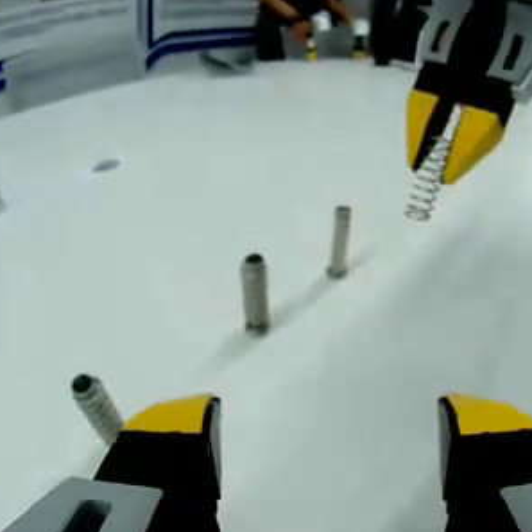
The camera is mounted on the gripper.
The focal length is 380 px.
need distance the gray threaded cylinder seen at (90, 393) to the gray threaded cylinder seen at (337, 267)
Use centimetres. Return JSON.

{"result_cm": 20.1}

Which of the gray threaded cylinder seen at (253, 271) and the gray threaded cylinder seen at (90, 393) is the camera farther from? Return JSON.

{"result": "gray threaded cylinder seen at (253, 271)"}

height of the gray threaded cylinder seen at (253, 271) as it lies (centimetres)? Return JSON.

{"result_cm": 5.7}

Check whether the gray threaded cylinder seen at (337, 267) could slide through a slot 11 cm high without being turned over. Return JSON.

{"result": true}

